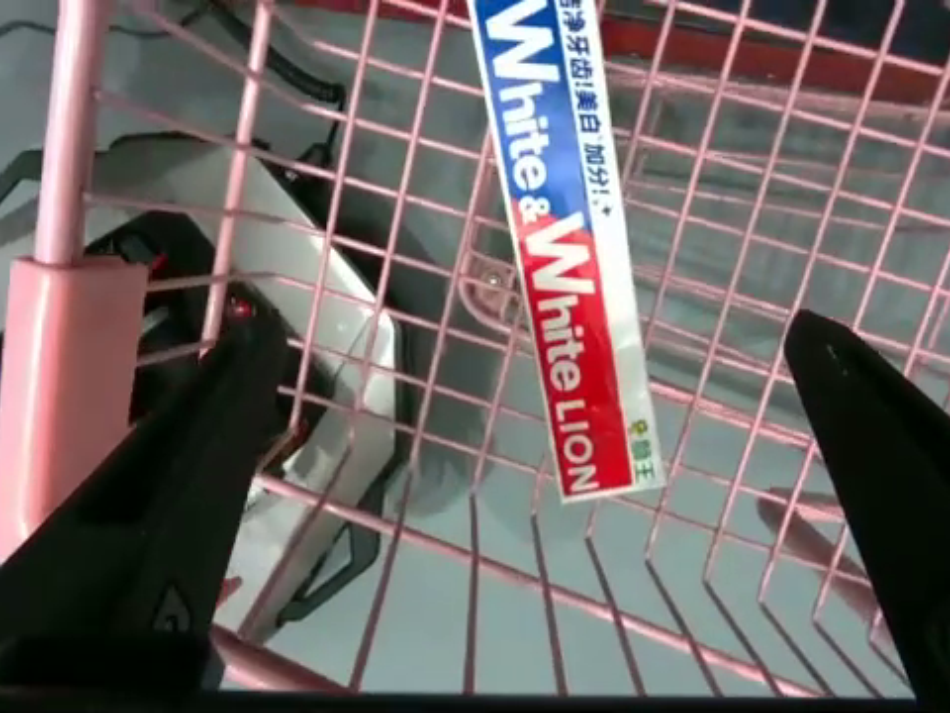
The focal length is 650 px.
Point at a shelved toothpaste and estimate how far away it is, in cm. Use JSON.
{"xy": [539, 56], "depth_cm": 17.6}
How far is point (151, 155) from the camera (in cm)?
63.1
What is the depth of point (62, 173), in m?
0.126
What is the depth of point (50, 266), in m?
0.129
